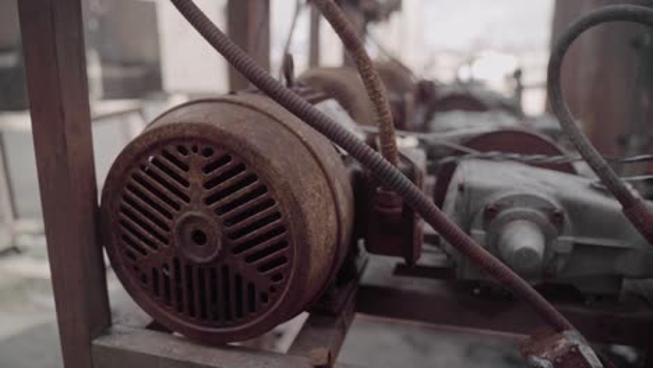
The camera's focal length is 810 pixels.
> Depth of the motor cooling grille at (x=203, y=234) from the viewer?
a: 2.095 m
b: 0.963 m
b
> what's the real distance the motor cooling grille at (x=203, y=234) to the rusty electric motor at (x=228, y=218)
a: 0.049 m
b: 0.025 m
a
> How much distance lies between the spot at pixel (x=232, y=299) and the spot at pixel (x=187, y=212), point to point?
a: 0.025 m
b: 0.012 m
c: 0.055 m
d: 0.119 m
d
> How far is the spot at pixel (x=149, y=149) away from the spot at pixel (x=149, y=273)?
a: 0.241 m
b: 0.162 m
b
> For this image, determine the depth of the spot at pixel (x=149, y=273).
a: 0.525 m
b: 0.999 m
b
